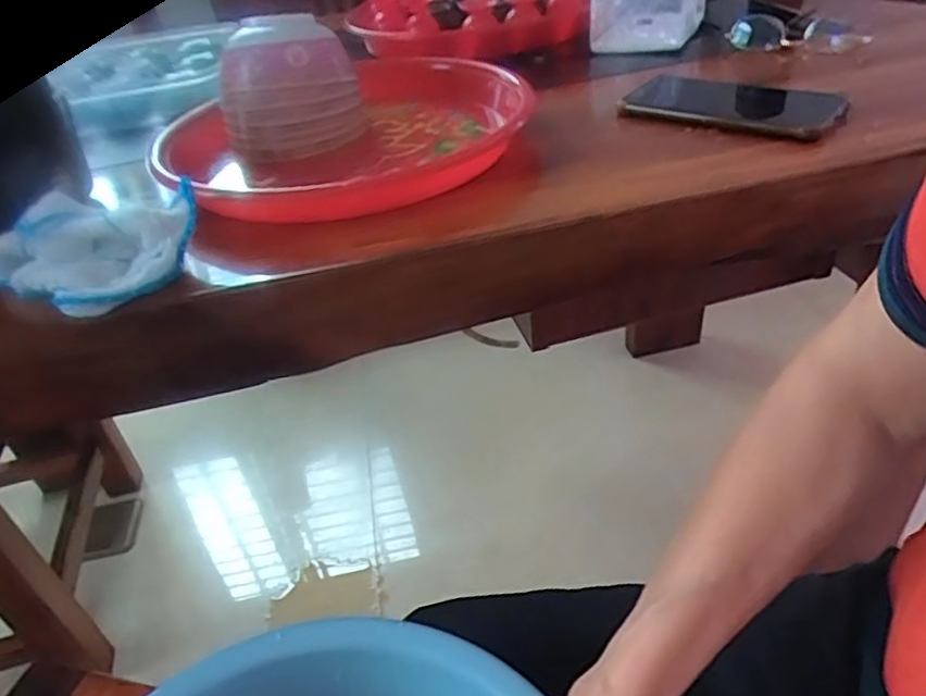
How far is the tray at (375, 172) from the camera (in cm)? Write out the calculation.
Edge pixels: (159, 183), (530, 84)
Real size ≈ 29.2 cm
Size in the image = √((530 - 159)² + (183 - 84)²) = 384 px
Focal length ≈ 670 px
Distance = focal length · real size / size in the image = 670 · 29.2 / 384 = 50.9 cm
